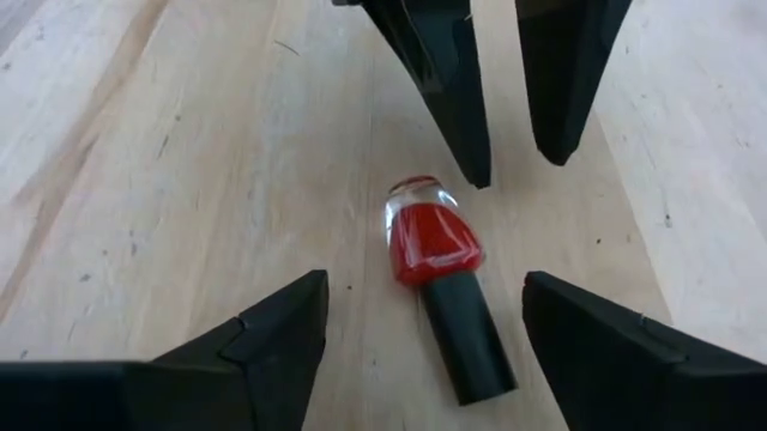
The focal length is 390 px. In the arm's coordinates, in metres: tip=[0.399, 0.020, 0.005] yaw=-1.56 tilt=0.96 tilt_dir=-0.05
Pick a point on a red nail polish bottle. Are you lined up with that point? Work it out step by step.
Red nail polish bottle: pixel (438, 269)
Going straight down, the gripper lands at: (422, 283)
Error right in the image ≈ 0.003 m
Error up in the image ≈ 0.001 m
Image right, in the arm's axes = (cos(yaw), sin(yaw)) = (cos(-1.56), sin(-1.56)) = (0.011, -1.000)
Image up, in the arm's axes = (-sin(yaw), cos(yaw)) = (1.000, 0.011)
Move = error right · image right + error up · image up = 0.003 · (0.011, -1.000) + 0.001 · (1.000, 0.011) = (0.001, -0.003) m
New position = tip + move = (0.399, 0.020) + (0.001, -0.003) = (0.400, 0.017) m
Distance to move = √(0.001² + (-0.003)²) = 0.003 m
Lined up (within 0.02 m)? 0.003 < 0.02, so yes
